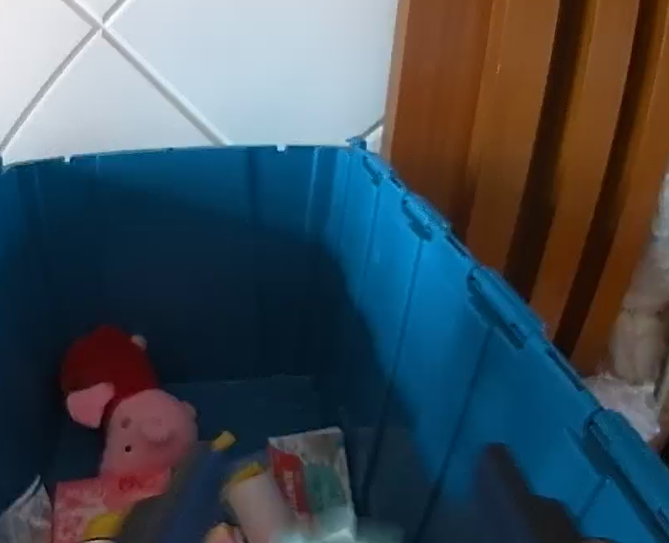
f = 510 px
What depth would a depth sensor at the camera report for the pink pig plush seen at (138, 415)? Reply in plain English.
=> Along the camera's viewing axis, the pink pig plush seen at (138, 415) is 0.448m out.
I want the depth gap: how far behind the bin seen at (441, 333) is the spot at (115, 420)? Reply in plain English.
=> In this image, the spot at (115, 420) is behind the bin seen at (441, 333) by roughly 0.149m.
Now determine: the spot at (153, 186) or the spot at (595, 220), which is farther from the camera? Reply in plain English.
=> Of the spot at (153, 186) and the spot at (595, 220), the more remote from the camera is the spot at (595, 220).
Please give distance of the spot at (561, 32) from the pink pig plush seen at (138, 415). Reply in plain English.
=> A straight line from the spot at (561, 32) to the pink pig plush seen at (138, 415) would be 0.717m long.
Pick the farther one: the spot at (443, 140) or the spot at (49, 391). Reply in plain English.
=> Given the spot at (443, 140) and the spot at (49, 391), the farther one from the lens is the spot at (443, 140).
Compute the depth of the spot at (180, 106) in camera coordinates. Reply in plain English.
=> The range from the camera to the spot at (180, 106) is 0.692m.
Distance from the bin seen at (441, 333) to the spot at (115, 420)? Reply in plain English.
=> The spot at (115, 420) and the bin seen at (441, 333) are 0.334m apart.
